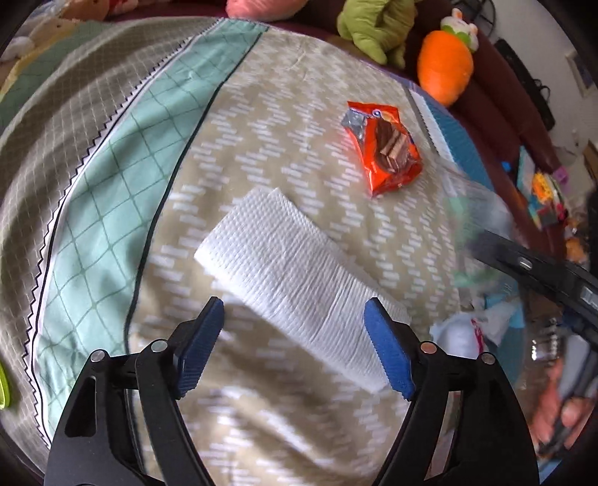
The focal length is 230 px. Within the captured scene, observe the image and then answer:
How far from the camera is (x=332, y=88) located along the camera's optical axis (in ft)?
0.78

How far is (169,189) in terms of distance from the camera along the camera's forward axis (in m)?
0.13

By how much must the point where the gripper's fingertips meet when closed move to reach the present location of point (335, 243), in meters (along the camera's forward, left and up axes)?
(0.027, -0.030, 0.035)

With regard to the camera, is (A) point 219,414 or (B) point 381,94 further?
(B) point 381,94

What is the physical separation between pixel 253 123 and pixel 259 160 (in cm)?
4.1

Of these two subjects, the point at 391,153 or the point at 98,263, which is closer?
the point at 98,263

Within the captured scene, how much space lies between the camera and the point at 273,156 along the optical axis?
0.544ft

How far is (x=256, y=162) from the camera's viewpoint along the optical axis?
0.16 m

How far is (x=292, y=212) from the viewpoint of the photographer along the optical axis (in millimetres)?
155

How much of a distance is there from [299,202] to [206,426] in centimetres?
15.5

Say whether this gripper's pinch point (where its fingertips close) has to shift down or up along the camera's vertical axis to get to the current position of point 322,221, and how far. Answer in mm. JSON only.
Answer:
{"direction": "up", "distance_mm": 50}

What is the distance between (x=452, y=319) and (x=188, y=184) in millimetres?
232

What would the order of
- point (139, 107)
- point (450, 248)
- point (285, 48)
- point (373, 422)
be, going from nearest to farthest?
point (373, 422) → point (139, 107) → point (450, 248) → point (285, 48)

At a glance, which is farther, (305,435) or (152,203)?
(152,203)

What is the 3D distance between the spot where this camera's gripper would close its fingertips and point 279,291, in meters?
0.01

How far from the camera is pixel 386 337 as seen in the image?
0.277 ft

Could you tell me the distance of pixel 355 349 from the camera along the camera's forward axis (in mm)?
136

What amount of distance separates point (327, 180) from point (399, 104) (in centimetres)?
25.6

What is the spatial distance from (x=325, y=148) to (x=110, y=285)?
19.1cm

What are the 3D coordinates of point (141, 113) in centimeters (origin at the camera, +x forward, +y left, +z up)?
(14.1, 12.9, 11.0)

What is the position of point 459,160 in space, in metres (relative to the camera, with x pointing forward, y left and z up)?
(0.303, -0.289, 0.143)

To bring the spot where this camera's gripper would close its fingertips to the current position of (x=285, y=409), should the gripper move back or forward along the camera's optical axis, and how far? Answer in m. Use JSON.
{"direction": "back", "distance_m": 0.028}

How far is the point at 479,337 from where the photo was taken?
5.26 inches

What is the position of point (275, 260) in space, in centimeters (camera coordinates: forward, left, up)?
(13.9, 1.1, -1.0)

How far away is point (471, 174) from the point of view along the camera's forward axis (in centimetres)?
30.6

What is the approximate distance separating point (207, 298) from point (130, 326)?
0.05 m

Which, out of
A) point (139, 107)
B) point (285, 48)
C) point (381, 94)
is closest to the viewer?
point (139, 107)
